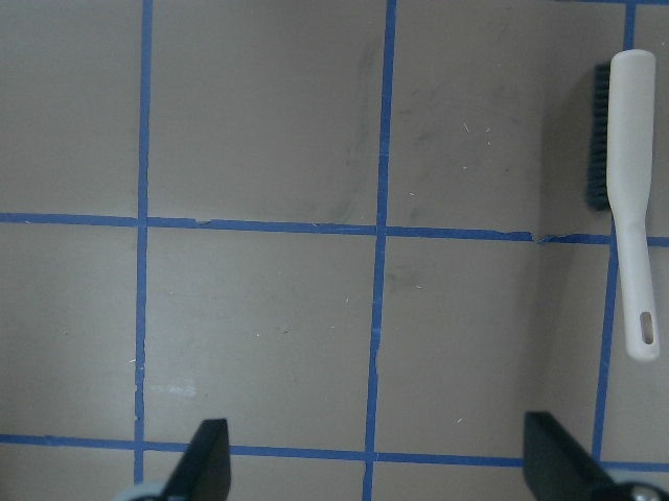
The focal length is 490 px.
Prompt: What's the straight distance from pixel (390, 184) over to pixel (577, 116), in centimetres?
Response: 19.4 centimetres

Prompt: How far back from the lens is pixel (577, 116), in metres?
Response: 0.475 metres

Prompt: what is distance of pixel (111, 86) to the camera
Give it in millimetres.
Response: 482 millimetres

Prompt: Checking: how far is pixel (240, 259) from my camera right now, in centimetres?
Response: 49.5 centimetres

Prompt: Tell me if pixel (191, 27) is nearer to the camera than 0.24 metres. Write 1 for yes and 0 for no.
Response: 0

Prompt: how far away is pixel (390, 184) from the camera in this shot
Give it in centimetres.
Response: 48.5 centimetres

